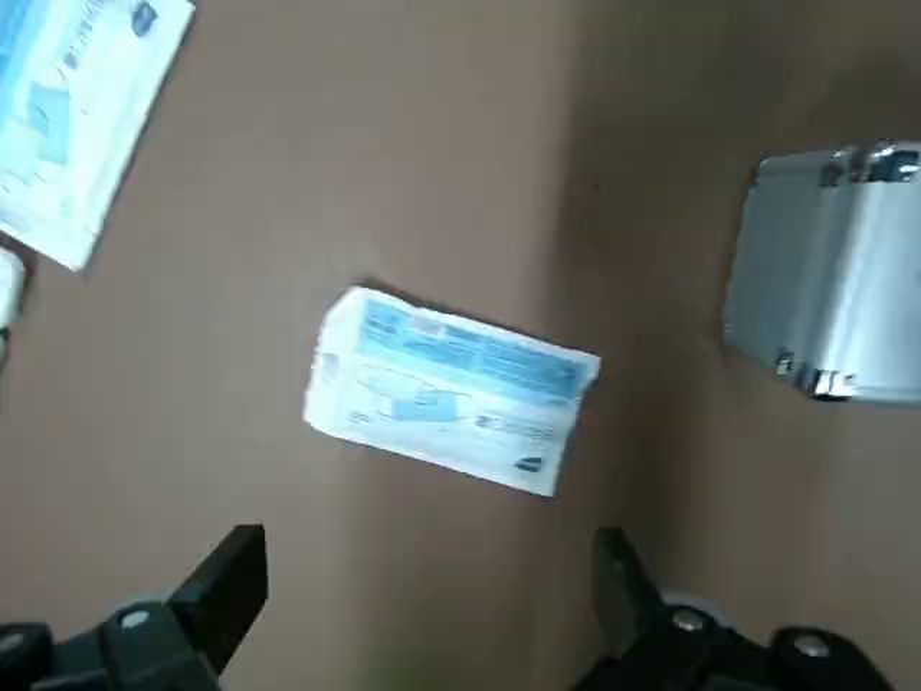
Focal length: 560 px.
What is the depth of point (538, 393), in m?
0.50
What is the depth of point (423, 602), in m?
0.58
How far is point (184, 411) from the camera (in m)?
0.53
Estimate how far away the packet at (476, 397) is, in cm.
51.2
